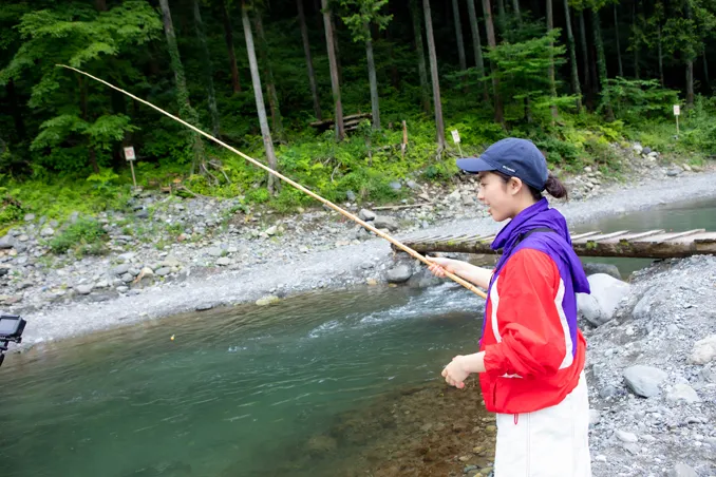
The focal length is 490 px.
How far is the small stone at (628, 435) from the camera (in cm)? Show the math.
Edges: (615, 434), (638, 439)
Physical size ≈ 17.3 cm
Apparent size = √((638 − 615)² + (439 − 434)²) = 24 px
Distance from the camera = focal length × physical size / apparent size = 490 × 17.3 / 24 = 353.2 cm
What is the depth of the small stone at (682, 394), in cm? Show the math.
Edges: (666, 395), (699, 400)
Physical size ≈ 27.3 cm
Apparent size = √((699 − 666)² + (400 − 395)²) = 33 px
Distance from the camera = focal length × physical size / apparent size = 490 × 27.3 / 33 = 405.4 cm
